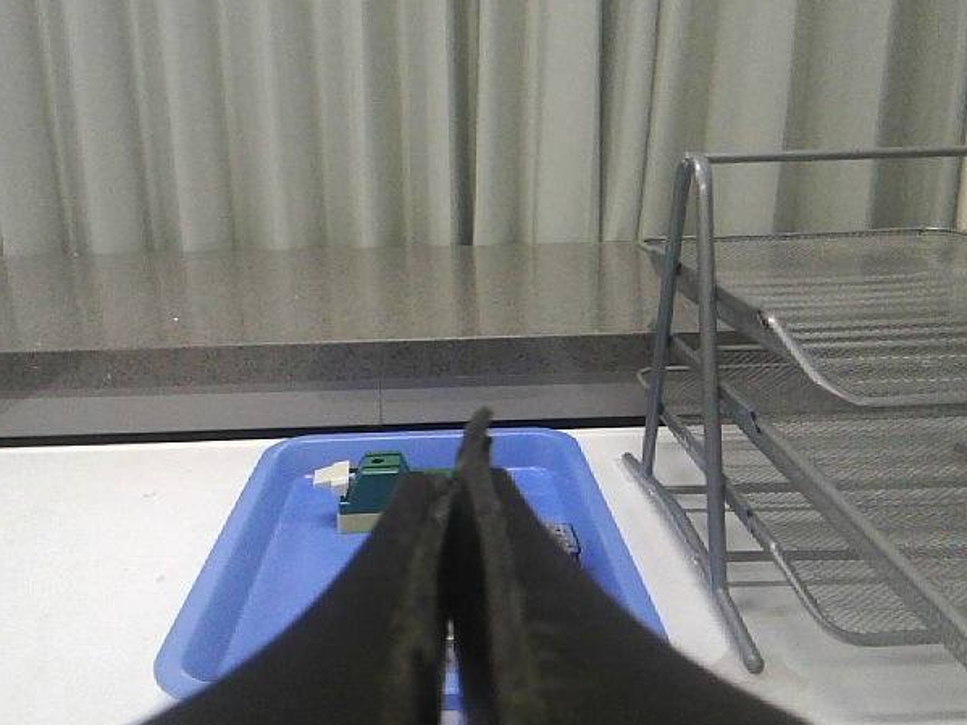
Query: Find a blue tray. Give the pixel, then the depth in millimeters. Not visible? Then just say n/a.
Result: 259,553, 530 millimetres
